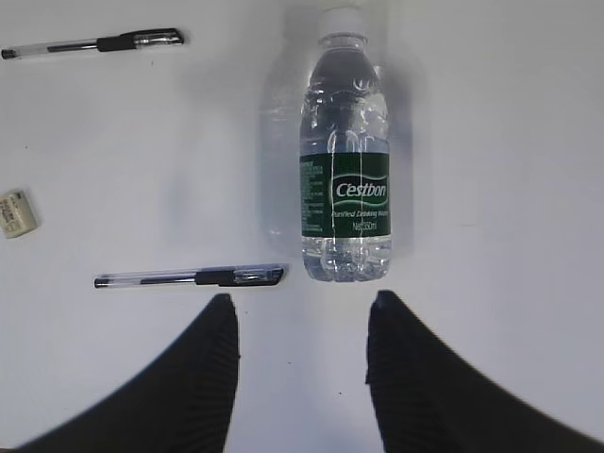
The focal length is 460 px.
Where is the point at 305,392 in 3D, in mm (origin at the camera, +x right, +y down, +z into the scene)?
(1, 140, 355)

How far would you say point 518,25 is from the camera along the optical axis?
1.055 feet

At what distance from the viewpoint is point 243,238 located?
0.357 metres

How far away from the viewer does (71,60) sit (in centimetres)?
37.0

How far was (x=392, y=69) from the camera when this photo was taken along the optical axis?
335mm

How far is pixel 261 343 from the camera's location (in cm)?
35.8

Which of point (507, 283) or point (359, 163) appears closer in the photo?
point (359, 163)

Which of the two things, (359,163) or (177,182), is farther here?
(177,182)

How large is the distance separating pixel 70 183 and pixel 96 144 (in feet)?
0.127

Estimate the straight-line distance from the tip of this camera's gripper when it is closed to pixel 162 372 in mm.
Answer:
47

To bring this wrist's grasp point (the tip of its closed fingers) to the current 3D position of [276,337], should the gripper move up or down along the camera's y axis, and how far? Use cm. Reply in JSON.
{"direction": "down", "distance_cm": 7.4}

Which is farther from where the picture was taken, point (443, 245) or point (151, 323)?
point (151, 323)

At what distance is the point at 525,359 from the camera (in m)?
0.330

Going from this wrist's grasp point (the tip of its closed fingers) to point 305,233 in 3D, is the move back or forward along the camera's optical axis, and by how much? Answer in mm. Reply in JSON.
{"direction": "forward", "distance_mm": 182}

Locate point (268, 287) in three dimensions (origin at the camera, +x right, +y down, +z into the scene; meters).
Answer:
(-0.027, 0.061, 0.355)

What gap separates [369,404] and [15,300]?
0.299 m

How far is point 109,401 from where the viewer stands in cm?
7.2

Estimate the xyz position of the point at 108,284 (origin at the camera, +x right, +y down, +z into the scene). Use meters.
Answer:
(-0.157, 0.061, 0.374)

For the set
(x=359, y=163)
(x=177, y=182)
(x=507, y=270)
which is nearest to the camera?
(x=359, y=163)

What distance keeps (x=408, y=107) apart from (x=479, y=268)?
4.98 inches

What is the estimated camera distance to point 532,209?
1.067 ft

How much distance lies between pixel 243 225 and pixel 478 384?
0.951ft

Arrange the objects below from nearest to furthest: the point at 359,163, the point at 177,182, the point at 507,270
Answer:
the point at 359,163
the point at 507,270
the point at 177,182

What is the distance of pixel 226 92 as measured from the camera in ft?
1.161

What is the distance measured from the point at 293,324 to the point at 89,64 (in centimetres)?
25.9

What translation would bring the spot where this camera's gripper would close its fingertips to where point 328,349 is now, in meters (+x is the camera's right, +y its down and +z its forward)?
(0.020, 0.081, 0.230)

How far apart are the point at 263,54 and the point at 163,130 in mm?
97
